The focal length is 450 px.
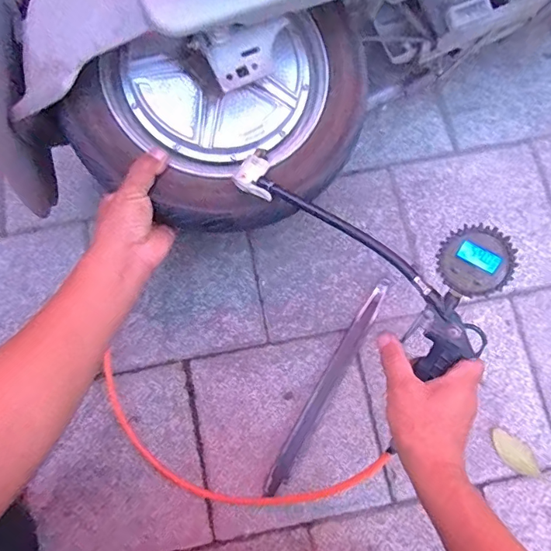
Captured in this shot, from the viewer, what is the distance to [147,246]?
0.489m

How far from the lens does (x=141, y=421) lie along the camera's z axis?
2.123 ft

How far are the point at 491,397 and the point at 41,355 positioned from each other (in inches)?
23.41

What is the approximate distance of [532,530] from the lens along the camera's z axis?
0.613 meters

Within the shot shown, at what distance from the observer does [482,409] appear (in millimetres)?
654

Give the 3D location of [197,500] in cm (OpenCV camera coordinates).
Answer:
(-10.8, 31.2, 62.2)

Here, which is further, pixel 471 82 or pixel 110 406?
pixel 471 82

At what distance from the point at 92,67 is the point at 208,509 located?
572 millimetres

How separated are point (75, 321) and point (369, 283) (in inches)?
17.11

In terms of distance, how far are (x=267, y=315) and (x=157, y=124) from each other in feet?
1.039

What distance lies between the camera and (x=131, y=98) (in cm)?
51.2

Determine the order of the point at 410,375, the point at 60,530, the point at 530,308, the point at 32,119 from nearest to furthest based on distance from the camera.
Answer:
the point at 410,375, the point at 32,119, the point at 60,530, the point at 530,308

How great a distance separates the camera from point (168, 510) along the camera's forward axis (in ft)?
2.025

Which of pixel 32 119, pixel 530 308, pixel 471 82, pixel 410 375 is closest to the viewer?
pixel 410 375

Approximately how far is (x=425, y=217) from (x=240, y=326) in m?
0.345

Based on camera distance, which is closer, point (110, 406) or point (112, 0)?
point (112, 0)

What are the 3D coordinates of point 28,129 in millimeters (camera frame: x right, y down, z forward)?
(-280, -165, 508)

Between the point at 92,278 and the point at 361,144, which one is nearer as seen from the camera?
the point at 92,278

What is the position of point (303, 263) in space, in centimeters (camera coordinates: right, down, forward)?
(4.3, -1.9, 70.3)

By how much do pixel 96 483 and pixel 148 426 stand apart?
100 millimetres

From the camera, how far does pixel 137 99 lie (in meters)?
0.504

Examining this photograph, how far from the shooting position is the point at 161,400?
0.656m

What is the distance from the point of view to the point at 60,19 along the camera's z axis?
470 mm
